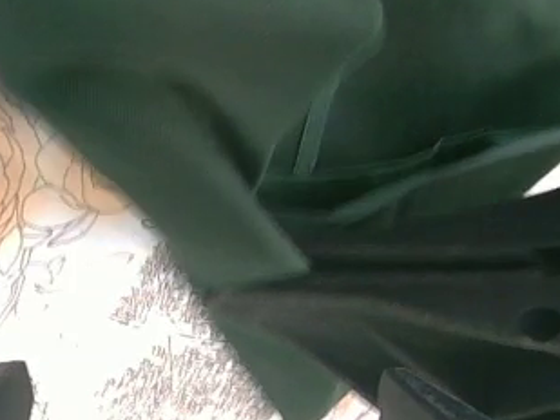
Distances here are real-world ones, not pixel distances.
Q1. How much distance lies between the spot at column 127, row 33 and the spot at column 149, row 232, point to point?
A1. around 6.9 centimetres

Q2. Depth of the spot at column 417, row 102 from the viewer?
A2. around 22.5 centimetres

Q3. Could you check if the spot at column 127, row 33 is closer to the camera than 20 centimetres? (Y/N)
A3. Y

